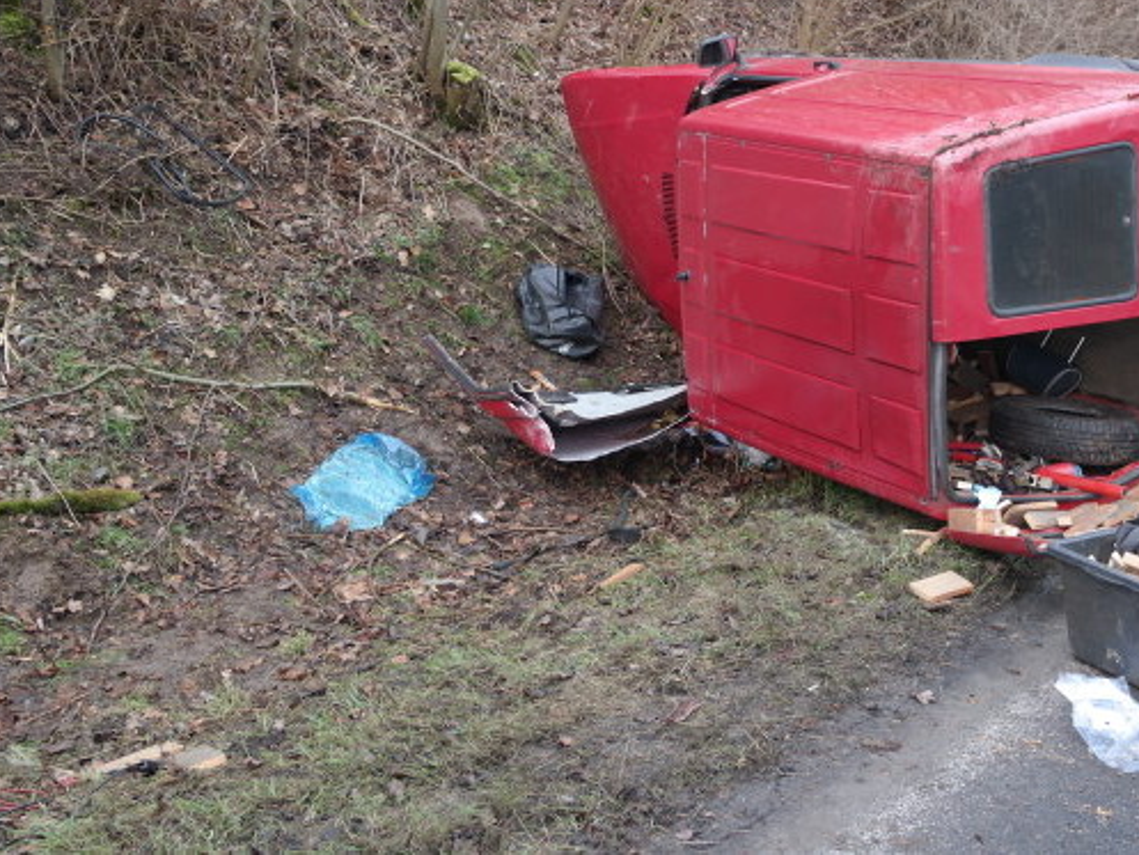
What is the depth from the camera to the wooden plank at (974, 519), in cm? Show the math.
Edges: (946, 518), (1002, 523)
Actual size across the line of sight ≈ 23.7 cm
Size in the image = √((1002 − 946)² + (523 − 518)²) = 56 px
Focal length ≈ 1470 px
Distance from the camera = focal length × actual size / size in the image = 1470 × 23.7 / 56 = 622.1 cm
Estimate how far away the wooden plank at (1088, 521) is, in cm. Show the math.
Edges: (1063, 532), (1119, 518)
Actual size across the line of sight ≈ 25.2 cm
Size in the image = √((1119 − 1063)² + (532 − 518)²) = 58 px
Distance from the camera = focal length × actual size / size in the image = 1470 × 25.2 / 58 = 638.7 cm
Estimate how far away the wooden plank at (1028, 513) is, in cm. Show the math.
Edges: (1003, 510), (1061, 510)
Actual size across the line of sight ≈ 25.2 cm
Size in the image = 1061 − 1003 = 58 px
Distance from the camera = focal length × actual size / size in the image = 1470 × 25.2 / 58 = 638.7 cm
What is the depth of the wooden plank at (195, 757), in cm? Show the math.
Edges: (170, 762), (227, 756)
Actual size across the line of sight ≈ 18.5 cm
Size in the image = √((227 − 170)² + (762 − 756)²) = 57 px
Distance from the camera = focal length × actual size / size in the image = 1470 × 18.5 / 57 = 477.1 cm
